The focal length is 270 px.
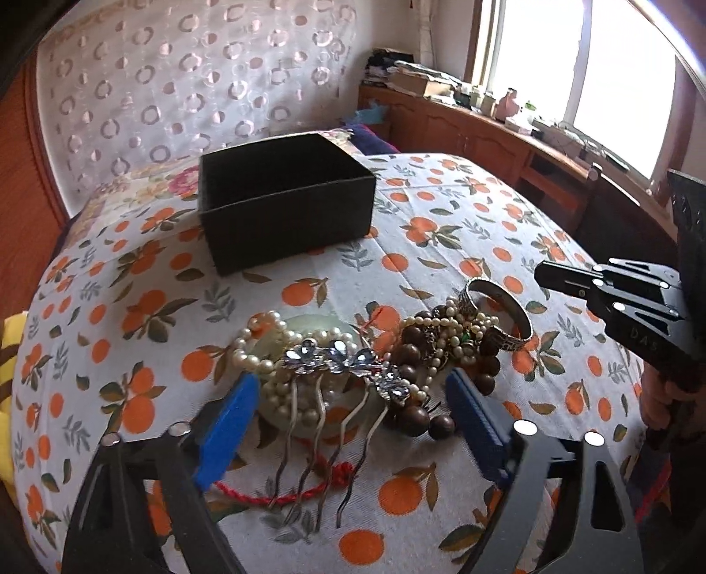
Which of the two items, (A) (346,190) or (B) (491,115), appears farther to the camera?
(B) (491,115)

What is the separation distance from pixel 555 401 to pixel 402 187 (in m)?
0.27

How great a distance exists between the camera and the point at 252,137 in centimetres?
168.4

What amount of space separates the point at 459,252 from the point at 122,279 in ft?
1.01

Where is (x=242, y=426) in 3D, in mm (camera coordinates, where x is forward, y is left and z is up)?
(89, 41, -48)

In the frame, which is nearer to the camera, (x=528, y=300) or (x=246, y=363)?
(x=246, y=363)

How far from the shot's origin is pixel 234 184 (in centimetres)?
24.1

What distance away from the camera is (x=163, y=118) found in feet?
3.90

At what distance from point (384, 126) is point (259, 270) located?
1914mm

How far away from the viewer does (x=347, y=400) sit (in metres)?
0.14

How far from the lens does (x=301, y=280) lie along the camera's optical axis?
0.19 meters

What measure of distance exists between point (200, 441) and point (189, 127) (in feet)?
6.93

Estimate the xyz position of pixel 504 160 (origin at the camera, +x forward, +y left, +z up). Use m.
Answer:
(1.070, -0.758, 0.697)

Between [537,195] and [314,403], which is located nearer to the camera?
[314,403]

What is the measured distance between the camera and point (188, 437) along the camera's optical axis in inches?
2.47

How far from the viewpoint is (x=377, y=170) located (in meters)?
0.32

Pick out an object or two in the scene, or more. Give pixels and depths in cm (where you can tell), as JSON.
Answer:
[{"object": "red cord bracelet", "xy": [257, 500]}, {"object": "wooden counter", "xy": [508, 137], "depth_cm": 98.5}, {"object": "silver hair comb", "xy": [339, 359], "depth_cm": 12.7}, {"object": "open black box", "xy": [283, 199], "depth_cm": 16.3}, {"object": "silver bangle", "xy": [508, 322]}]

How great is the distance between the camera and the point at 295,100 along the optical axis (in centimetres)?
159.5
